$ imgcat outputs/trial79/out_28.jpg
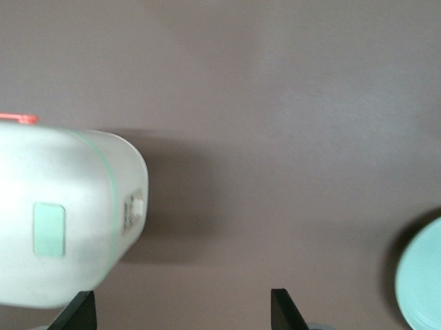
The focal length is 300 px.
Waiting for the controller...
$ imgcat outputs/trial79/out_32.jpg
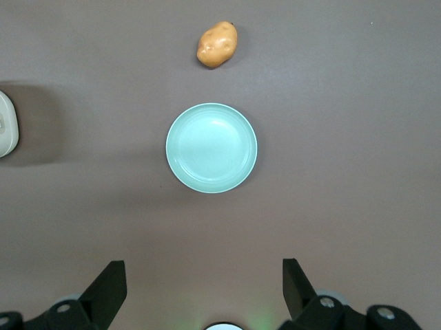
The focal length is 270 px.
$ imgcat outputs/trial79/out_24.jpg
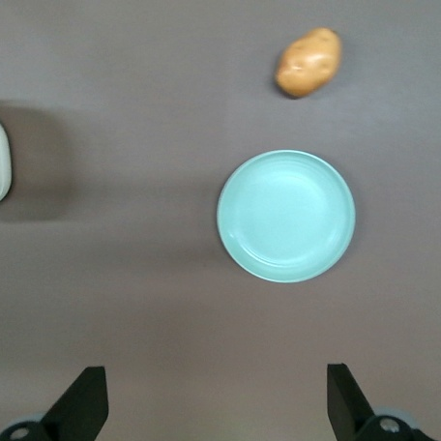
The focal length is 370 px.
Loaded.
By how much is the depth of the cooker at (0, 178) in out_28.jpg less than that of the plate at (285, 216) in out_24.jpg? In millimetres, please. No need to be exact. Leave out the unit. 328
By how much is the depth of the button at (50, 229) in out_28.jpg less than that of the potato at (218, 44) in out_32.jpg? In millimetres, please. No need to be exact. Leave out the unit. 269
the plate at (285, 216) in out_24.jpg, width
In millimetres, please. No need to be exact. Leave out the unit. 202
